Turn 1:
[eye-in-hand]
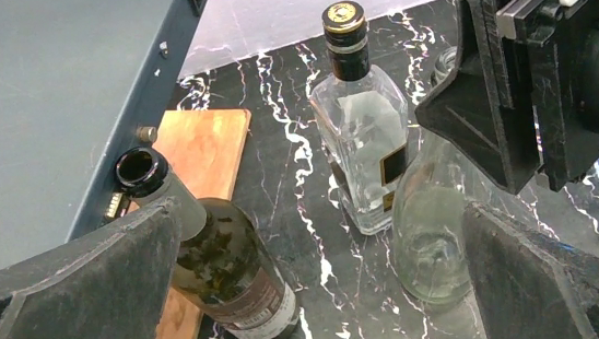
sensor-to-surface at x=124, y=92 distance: 27.4cm.
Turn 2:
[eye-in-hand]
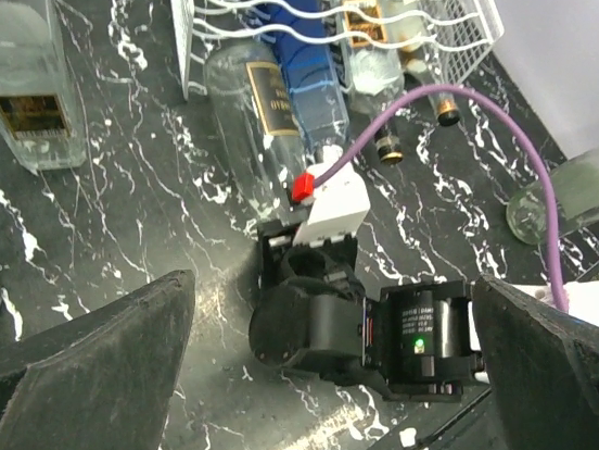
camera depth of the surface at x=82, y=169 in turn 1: 24.9cm.
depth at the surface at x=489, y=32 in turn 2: 56.4cm.
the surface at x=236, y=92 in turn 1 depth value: 67.8cm.
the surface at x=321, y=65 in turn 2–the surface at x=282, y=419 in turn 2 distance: 39.6cm.
